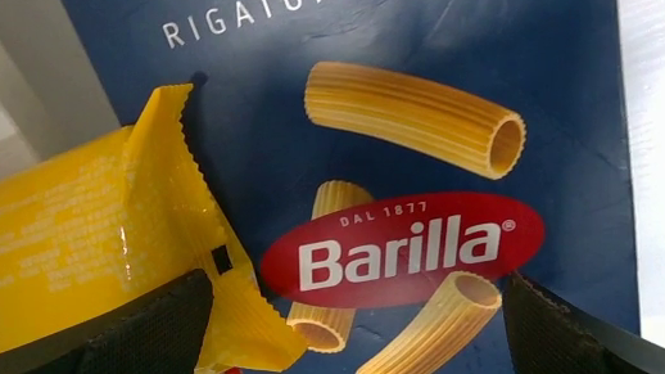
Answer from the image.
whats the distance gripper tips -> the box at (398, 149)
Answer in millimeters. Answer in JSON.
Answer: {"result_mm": 39}
